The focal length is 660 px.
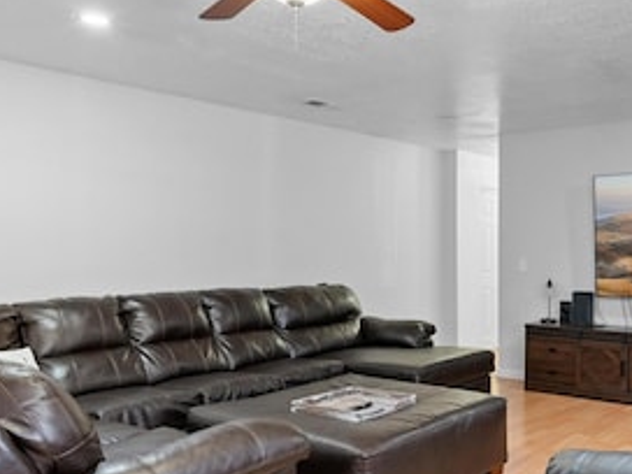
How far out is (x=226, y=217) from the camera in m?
5.71

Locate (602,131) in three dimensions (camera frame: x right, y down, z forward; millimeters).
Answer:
(2652, -989, 5723)

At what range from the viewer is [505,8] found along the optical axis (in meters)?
3.05

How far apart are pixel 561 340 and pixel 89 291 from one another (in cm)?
374

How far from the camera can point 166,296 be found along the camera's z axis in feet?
16.1

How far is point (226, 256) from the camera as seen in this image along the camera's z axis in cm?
569

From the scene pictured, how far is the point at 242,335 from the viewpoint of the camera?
5.07 metres

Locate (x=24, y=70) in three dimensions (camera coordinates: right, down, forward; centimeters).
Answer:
(-174, -104, 475)

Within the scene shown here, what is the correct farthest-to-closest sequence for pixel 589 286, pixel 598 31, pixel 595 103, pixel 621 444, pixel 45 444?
pixel 589 286 → pixel 595 103 → pixel 621 444 → pixel 598 31 → pixel 45 444

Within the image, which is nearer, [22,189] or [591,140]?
[22,189]

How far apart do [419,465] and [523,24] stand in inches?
88.3

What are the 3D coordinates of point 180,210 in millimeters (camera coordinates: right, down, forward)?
(-962, -195, 5432)

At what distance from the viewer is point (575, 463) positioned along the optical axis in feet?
3.33

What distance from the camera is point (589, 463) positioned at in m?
1.00

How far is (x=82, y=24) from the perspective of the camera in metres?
3.83

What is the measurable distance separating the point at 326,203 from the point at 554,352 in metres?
2.55

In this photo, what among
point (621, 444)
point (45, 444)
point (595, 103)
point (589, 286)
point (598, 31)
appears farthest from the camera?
point (589, 286)

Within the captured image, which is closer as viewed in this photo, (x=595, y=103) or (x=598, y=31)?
(x=598, y=31)

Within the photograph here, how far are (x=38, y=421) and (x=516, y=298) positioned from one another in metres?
5.15

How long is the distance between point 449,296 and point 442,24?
4.77 metres

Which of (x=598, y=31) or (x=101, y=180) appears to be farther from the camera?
(x=101, y=180)

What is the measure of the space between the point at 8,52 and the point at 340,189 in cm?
299

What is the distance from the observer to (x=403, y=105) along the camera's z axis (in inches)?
210
